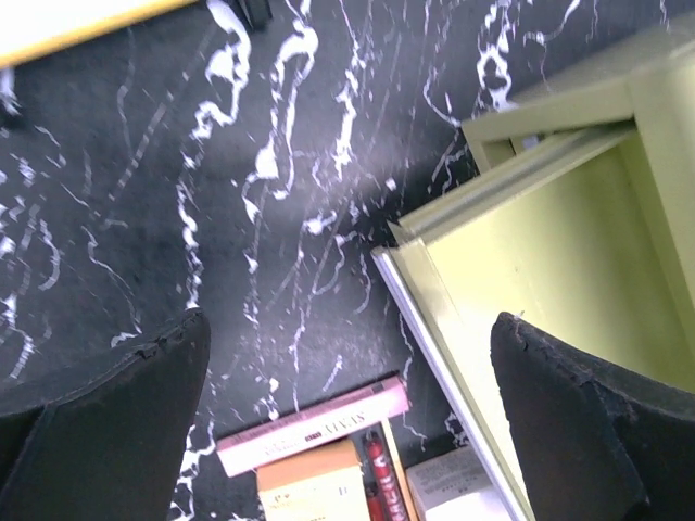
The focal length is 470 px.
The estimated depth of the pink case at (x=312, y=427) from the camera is 0.307 m.
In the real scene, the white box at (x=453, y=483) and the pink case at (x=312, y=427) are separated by 0.105 m, point to point.
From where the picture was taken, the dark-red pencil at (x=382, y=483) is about 0.328 m away.
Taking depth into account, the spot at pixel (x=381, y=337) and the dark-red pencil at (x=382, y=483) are 0.105 m apart.
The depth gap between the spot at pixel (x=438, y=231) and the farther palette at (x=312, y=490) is 0.108 m.
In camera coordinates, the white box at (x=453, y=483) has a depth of 0.315 m.
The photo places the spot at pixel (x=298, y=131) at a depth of 0.291 m.
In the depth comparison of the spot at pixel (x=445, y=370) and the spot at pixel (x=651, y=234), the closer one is the spot at pixel (x=445, y=370).
